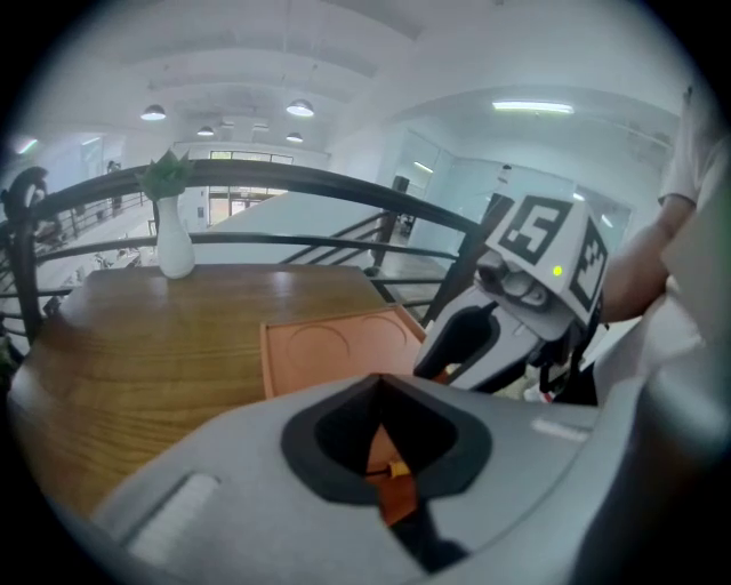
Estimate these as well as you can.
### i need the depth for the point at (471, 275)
133.7 cm

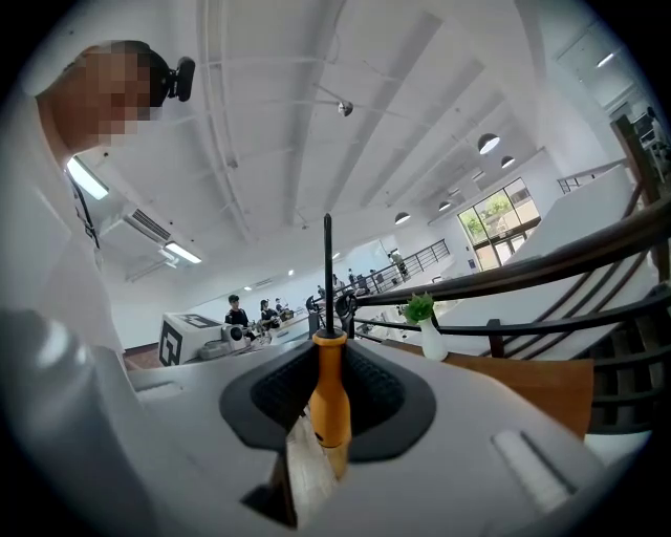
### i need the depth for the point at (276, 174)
305.3 cm

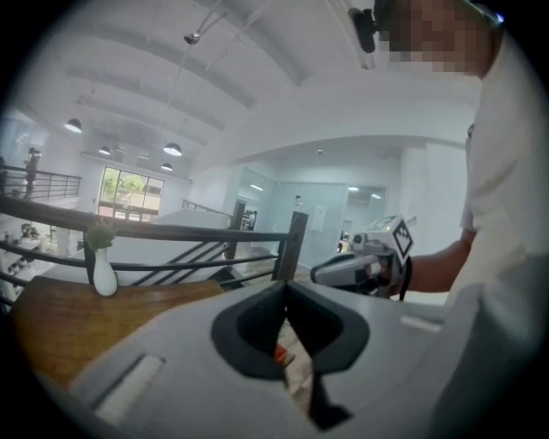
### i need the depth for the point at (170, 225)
55.3 cm

